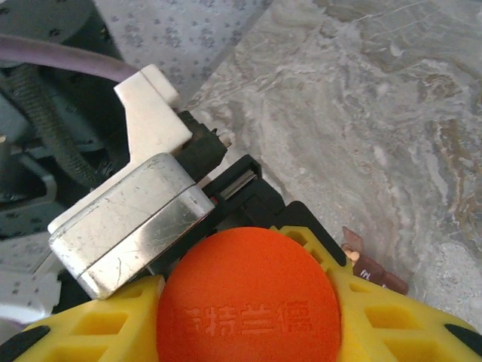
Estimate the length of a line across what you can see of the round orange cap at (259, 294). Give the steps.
True span ~ 4.6 cm
Endpoints: (162, 294), (334, 294)
Span in the image = 334 - 162 = 172 px
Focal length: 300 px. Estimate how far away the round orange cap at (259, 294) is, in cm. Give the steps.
Depth = focal length * true span / span in the image = 300 * 4.6 / 172 = 8.0 cm
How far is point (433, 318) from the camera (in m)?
0.067
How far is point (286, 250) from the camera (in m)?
0.082
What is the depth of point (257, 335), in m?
0.074
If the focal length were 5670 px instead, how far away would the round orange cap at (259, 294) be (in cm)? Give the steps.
Depth = focal length * true span / span in the image = 5670 * 4.6 / 172 = 151.6 cm
